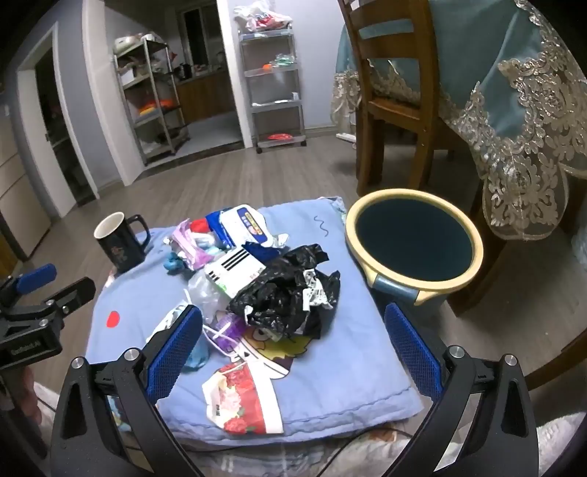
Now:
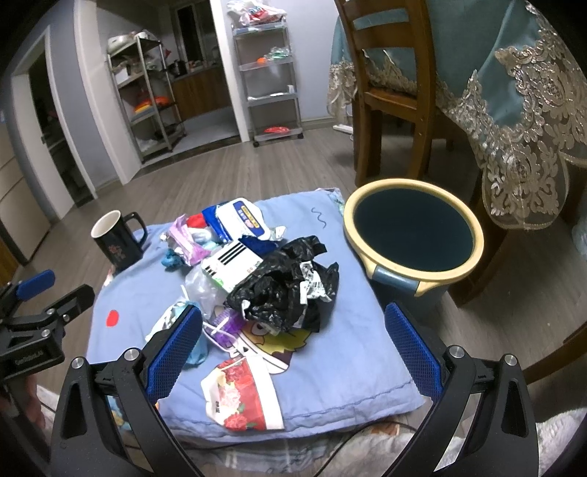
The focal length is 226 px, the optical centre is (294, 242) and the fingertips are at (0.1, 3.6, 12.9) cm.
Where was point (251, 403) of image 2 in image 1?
[251, 407]
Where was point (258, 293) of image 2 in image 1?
[261, 299]
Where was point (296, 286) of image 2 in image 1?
[299, 293]
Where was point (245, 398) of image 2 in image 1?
[245, 402]
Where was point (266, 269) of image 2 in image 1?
[269, 276]
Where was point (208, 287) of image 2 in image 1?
[210, 292]
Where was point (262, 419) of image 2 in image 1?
[261, 423]
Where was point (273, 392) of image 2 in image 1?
[273, 396]
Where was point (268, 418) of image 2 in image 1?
[267, 422]
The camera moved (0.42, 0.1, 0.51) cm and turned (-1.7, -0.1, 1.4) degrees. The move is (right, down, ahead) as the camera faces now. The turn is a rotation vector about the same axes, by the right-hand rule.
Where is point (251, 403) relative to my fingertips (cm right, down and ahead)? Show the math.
Same point in image 1: (251, 407)
Lens distortion: too large to triangulate
Depth: about 18.7 cm
Right of the camera: about -4.4 cm
Down from the camera: about 16.6 cm
Offset = (right, down, depth) - fingertips = (-4.4, 16.6, 18.7) - (0.1, 3.6, 12.9) = (-4.5, 13.0, 5.8) cm
Would closing now pinch that exact spot? no
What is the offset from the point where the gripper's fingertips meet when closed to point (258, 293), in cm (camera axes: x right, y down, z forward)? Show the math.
Same point in image 1: (261, 299)
Lens distortion: small
Without the rotation = (261, 299) rotated by (1.7, 0.1, -1.4) degrees = (263, 293)
Parallax in x = 263 - 258 = 5 px, too small to triangulate
Depth: about 24.1 cm
Right of the camera: about -3.9 cm
Down from the camera: about 5.6 cm
Offset = (right, down, depth) - fingertips = (-3.9, 5.6, 24.1) - (0.1, 3.6, 12.9) = (-4.0, 2.0, 11.2) cm
Would closing now pinch that exact spot? no
